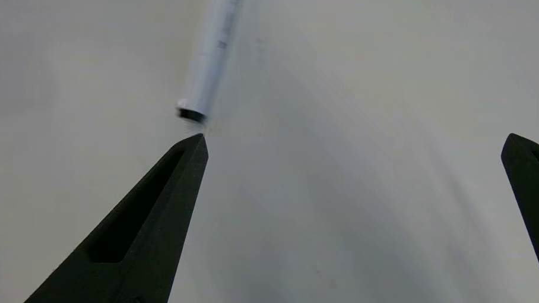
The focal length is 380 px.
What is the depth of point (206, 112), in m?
0.23
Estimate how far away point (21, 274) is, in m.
0.22
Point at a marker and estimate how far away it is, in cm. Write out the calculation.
Location: (216, 47)
Edges: (201, 27), (232, 36)
Span in pixels = √((232 - 201)² + (36 - 27)²) = 32 px
Actual span ≈ 2.1 cm
Depth = focal length × actual span / span in pixels = 380 × 2.1 / 32 = 24.9 cm
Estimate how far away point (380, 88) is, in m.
0.23
